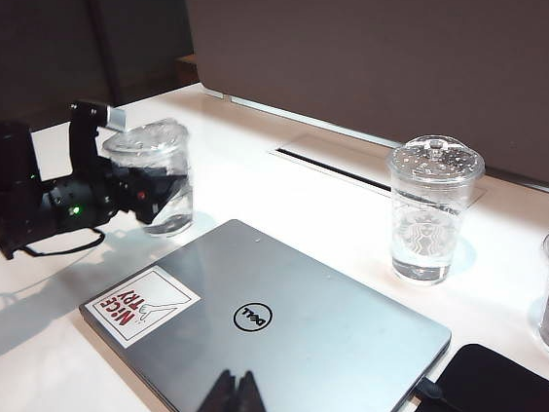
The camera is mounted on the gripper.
Which direction, left or right, aligns the end effector with the silver Dell laptop located at 335,353? Tell me briefly.
The silver Dell laptop located at 335,353? right.
how much further forward from fingertips to the silver Dell laptop located at 335,353
Tell me briefly.
Roughly 22.3 centimeters ahead of the tips.
